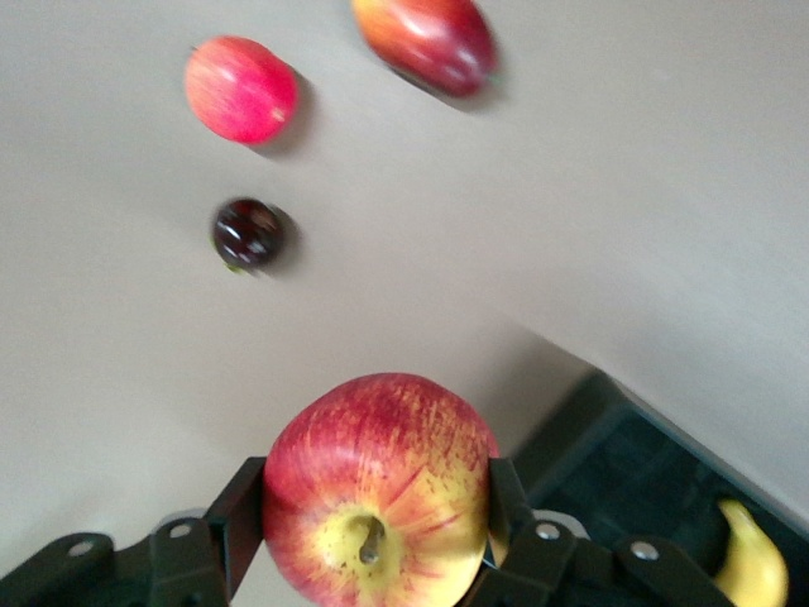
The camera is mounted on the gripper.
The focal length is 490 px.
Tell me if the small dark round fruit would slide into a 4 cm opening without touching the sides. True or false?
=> False.
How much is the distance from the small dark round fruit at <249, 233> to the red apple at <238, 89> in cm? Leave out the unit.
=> 10.6
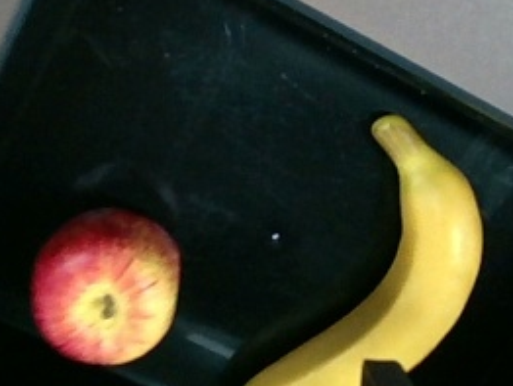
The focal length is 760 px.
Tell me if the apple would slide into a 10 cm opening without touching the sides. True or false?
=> True.
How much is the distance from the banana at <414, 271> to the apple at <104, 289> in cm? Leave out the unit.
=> 15.2
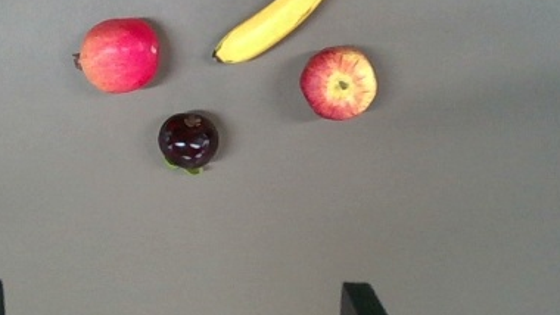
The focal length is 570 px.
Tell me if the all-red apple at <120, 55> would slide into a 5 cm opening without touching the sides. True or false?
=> False.
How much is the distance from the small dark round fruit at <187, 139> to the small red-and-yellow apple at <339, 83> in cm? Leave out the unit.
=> 15.7
